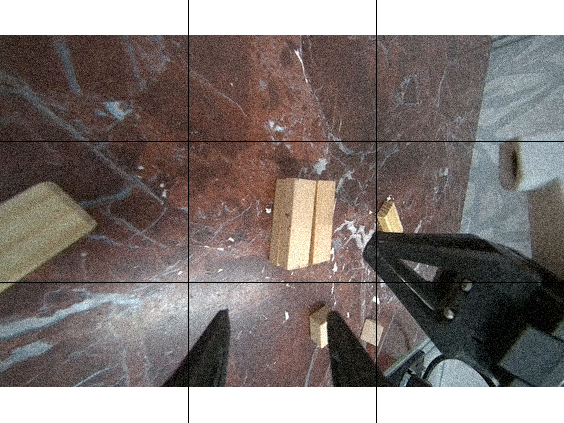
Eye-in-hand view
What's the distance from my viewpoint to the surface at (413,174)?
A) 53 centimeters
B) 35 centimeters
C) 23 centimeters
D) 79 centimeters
B
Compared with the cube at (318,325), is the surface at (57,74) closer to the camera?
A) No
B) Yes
B
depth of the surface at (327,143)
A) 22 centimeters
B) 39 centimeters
A
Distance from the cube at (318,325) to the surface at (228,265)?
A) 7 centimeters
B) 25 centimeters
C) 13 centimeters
C
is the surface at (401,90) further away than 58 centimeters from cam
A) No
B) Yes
A
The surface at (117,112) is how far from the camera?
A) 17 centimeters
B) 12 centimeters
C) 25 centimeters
B
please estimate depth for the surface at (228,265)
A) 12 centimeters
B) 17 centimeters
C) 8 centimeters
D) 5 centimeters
B
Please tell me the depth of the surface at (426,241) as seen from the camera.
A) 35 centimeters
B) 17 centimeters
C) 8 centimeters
B
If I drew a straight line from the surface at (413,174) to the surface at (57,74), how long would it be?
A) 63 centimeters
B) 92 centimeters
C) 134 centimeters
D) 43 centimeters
D
